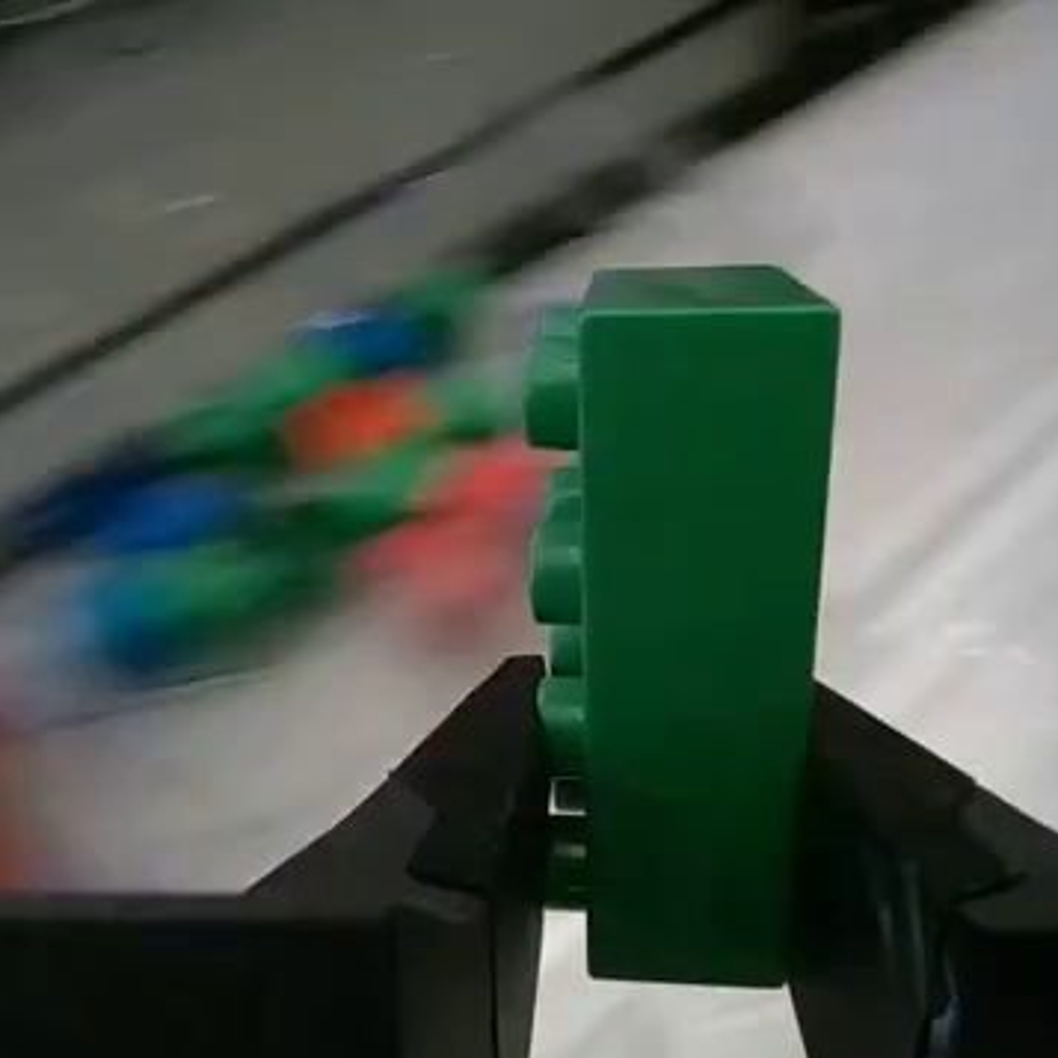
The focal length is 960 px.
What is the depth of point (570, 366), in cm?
8.0
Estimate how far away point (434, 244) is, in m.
0.44
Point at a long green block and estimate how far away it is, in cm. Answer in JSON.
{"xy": [689, 549], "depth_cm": 7.5}
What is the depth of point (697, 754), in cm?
8.1
